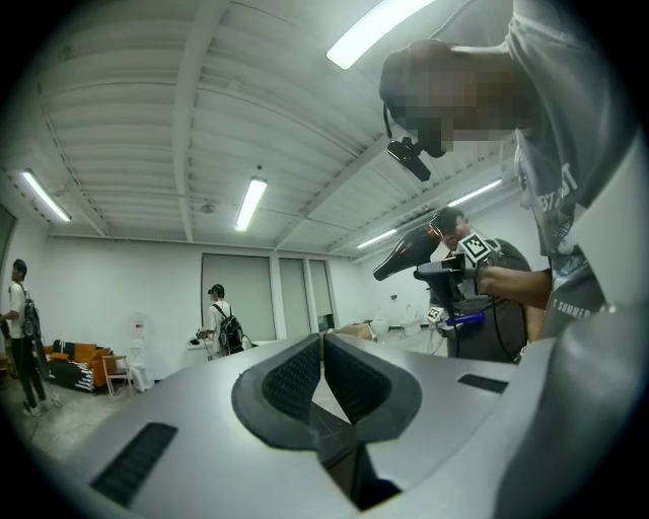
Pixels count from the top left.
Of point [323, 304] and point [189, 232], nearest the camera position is point [189, 232].
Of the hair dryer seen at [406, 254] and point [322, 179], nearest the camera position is the hair dryer seen at [406, 254].
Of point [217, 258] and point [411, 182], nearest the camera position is point [411, 182].
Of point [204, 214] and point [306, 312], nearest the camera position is point [204, 214].
